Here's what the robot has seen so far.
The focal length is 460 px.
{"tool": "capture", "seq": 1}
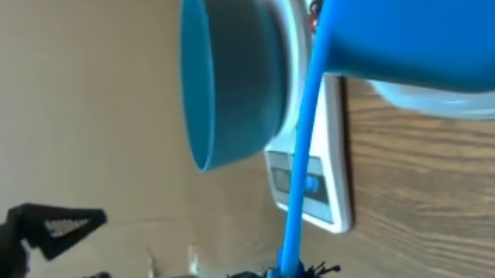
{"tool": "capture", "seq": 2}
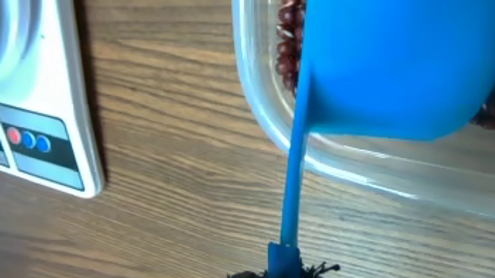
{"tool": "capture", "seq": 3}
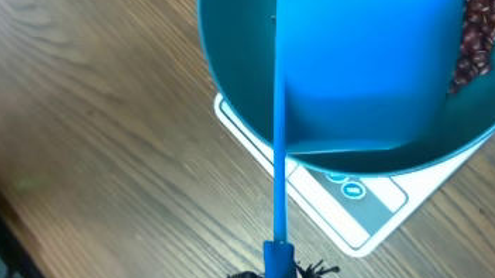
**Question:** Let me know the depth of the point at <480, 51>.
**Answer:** 0.218 m

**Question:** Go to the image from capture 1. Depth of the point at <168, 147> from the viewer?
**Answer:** 1.180 m

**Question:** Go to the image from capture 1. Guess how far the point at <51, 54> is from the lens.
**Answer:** 1.090 m

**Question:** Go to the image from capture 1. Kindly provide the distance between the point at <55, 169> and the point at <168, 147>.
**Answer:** 0.259 m

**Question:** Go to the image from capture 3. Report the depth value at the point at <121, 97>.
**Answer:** 0.409 m

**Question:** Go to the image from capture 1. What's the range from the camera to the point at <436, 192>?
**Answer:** 0.257 m

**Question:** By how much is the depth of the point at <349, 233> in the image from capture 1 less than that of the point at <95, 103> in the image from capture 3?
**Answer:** 0.060 m

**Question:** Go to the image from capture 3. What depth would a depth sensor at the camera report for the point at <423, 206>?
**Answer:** 0.285 m

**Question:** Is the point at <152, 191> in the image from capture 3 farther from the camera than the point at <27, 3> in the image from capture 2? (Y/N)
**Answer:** Y

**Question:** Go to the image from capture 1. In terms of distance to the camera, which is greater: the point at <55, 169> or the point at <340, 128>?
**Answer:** The point at <55, 169>

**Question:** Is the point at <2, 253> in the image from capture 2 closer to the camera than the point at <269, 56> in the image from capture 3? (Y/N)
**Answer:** N

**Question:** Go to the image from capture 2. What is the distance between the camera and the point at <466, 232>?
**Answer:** 0.210 m

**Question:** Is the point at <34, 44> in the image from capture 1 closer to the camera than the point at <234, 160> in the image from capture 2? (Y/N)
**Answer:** N

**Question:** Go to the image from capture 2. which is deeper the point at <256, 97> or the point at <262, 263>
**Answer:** The point at <262, 263>

